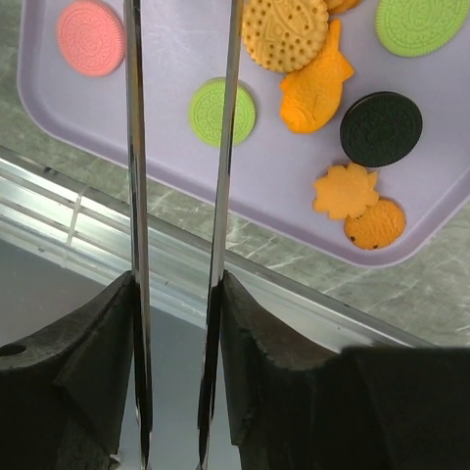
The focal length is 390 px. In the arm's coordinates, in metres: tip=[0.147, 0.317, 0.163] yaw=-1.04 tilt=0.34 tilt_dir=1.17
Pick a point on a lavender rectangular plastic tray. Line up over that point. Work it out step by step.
Lavender rectangular plastic tray: pixel (450, 82)
Where the gripper would land: (228, 145)
Error right in the picture ≈ 0.126 m
Error up in the picture ≈ 0.045 m
Picture right, in the arm's axes = (cos(yaw), sin(yaw)) = (cos(-1.04), sin(-1.04)) = (0.506, -0.862)
Picture up, in the arm's axes = (-sin(yaw), cos(yaw)) = (0.862, 0.506)
Move = error right × picture right + error up × picture up = 0.126 × (0.506, -0.862) + 0.045 × (0.862, 0.506) = (0.103, -0.086) m
Target = tip + move = (0.147, 0.317) + (0.103, -0.086) = (0.250, 0.231) m
Distance to move = √(0.103² + (-0.086)²) = 0.134 m
Lined up before moving (within 0.02 m)? 0.134 ≥ 0.02, so no
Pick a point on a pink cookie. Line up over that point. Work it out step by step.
Pink cookie: pixel (91, 43)
Where the gripper would land: (228, 145)
Error right in the picture ≈ -0.090 m
Error up in the picture ≈ 0.062 m
Picture right, in the arm's axes = (cos(yaw), sin(yaw)) = (cos(-1.04), sin(-1.04)) = (0.506, -0.862)
Picture up, in the arm's axes = (-sin(yaw), cos(yaw)) = (0.862, 0.506)
Move = error right × picture right + error up × picture up = -0.090 × (0.506, -0.862) + 0.062 × (0.862, 0.506) = (0.008, 0.109) m
Target = tip + move = (0.147, 0.317) + (0.008, 0.109) = (0.155, 0.426) m
Distance to move = √(0.008² + 0.109²) = 0.109 m
Lined up before moving (within 0.02 m)? 0.109 ≥ 0.02, so no
